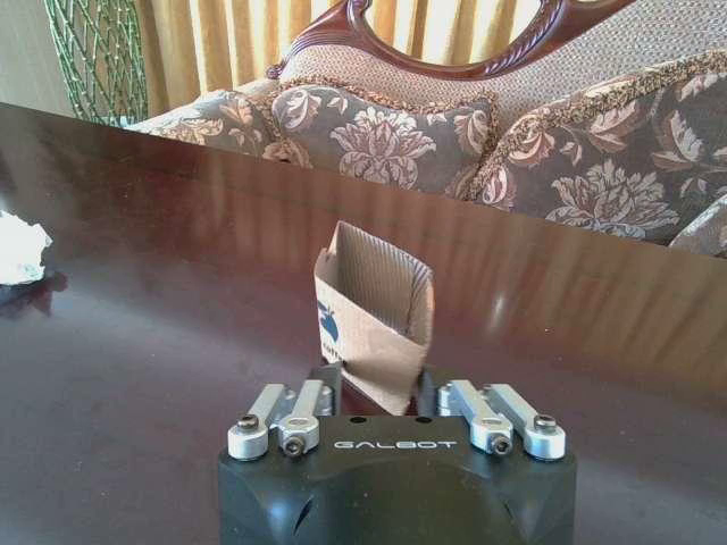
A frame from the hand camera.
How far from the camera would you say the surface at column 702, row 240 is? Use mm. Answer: The depth is 890mm.
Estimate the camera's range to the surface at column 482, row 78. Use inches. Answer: It's 54in away.
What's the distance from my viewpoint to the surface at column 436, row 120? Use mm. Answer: Depth: 1284mm.
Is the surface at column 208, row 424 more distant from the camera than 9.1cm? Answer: yes
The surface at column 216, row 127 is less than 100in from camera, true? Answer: yes
